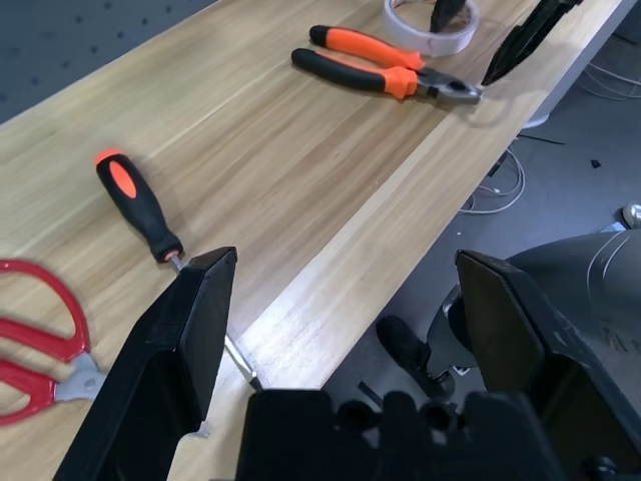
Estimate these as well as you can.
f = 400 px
Depth reading at the spot at pixel 523,350? [centimeters] Round it. Number only.
Answer:
8
What is the Euclidean distance between the spot at pixel 570,123 and the spot at pixel 51,249? [centimeters] Round it. Number only.
Answer:
136
farther from camera: the spot at pixel 51,249 or the spot at pixel 570,123?
Answer:
spot at pixel 570,123
Give the depth of the spot at pixel 18,364 relative to the camera. [centimeters] Round it. Number only.
Answer:
21
